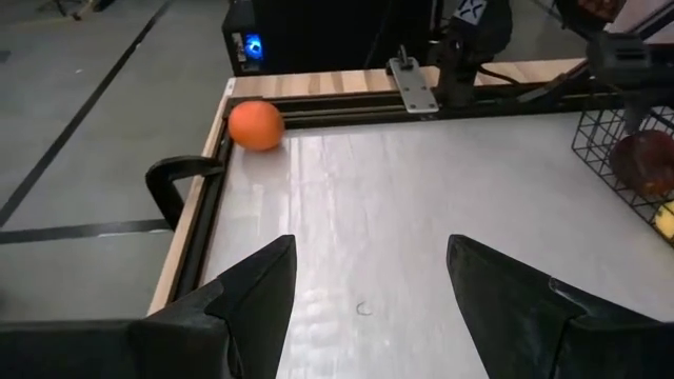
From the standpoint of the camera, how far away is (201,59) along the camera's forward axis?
265.2 cm

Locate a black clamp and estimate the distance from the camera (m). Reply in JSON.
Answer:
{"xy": [173, 173], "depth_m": 0.444}

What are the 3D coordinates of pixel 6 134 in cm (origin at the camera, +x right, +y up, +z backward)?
(-199.6, 35.1, -202.2)

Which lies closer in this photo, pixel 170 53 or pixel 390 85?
pixel 390 85

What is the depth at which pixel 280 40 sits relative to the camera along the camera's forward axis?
1609mm

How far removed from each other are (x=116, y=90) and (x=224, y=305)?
286.0cm

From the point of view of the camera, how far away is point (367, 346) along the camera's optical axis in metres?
0.31

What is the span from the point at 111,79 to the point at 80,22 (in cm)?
139.3

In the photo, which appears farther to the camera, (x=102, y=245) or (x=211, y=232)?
(x=102, y=245)

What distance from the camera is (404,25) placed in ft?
5.34

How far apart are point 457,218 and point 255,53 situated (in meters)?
1.82

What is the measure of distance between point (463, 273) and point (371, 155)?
16.39 inches

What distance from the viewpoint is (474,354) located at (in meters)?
0.30

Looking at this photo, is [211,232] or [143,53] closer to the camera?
[211,232]

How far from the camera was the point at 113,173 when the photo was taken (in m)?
1.75

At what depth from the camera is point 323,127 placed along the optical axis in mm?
550

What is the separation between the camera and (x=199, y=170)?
17.75 inches

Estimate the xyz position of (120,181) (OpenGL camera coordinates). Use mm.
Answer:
(-1111, 57, -1708)
